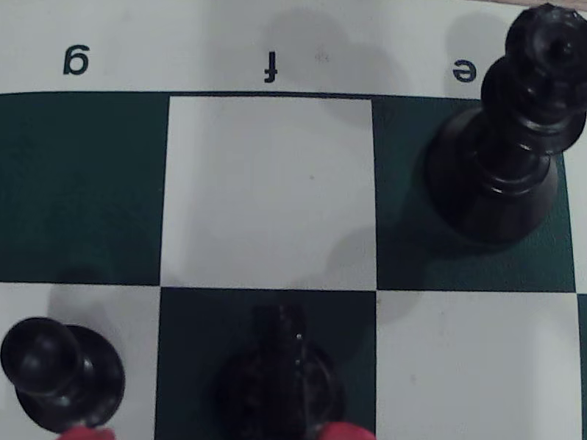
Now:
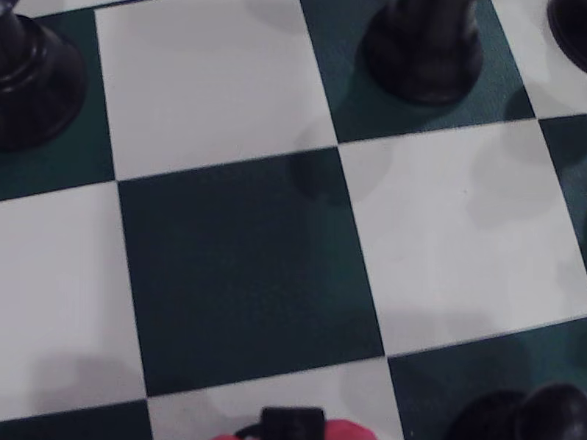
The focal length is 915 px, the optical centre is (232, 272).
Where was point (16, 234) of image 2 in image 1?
[484, 326]
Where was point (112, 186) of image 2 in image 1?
[571, 296]
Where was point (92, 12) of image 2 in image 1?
hidden
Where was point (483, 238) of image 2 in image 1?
out of view
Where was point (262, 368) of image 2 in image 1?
out of view
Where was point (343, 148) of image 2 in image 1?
out of view
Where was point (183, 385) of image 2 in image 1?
out of view
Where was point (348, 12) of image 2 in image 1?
out of view
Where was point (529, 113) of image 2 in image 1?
out of view
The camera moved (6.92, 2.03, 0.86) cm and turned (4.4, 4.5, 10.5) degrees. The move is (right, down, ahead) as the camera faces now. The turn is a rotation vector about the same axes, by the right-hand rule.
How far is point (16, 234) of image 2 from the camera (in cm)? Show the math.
Same point in image 1: (484, 326)
Lens distortion: too large to triangulate
Depth by eye ≈ 14.6 cm
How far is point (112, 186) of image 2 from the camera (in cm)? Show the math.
Same point in image 1: (571, 296)
Lens distortion: too large to triangulate
Depth by eye ≈ 14.8 cm
